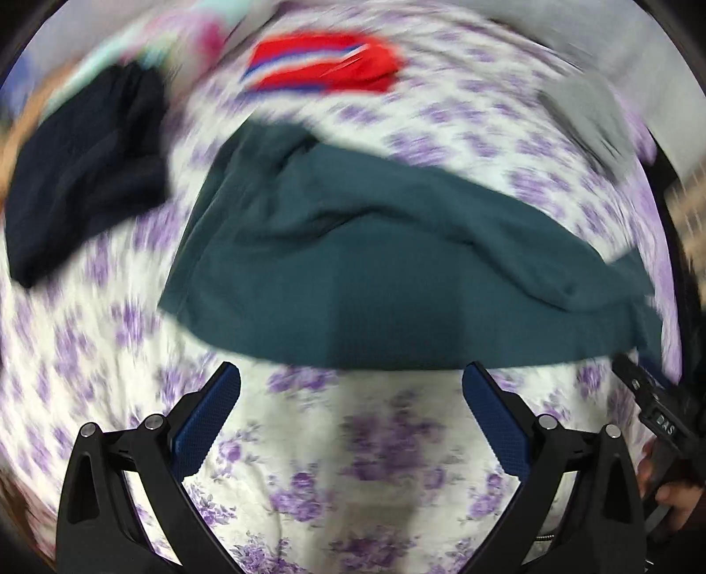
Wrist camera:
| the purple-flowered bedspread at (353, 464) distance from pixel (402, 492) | 2 in. |
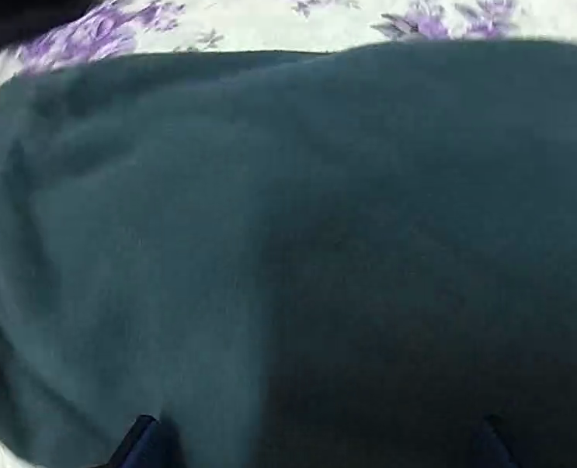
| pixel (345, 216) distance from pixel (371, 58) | 2 in. |
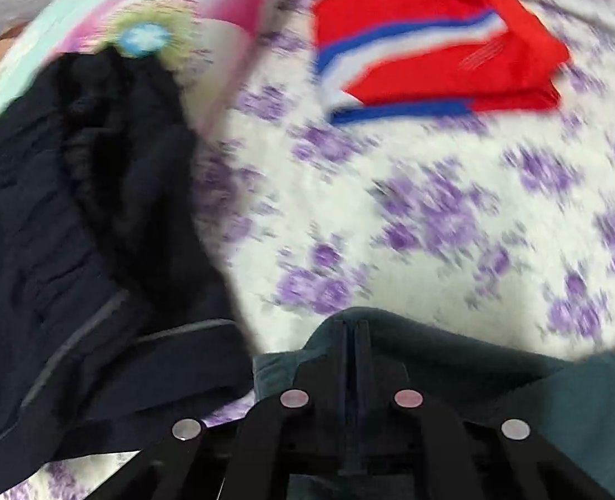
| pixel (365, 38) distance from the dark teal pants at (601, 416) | 14 in. |
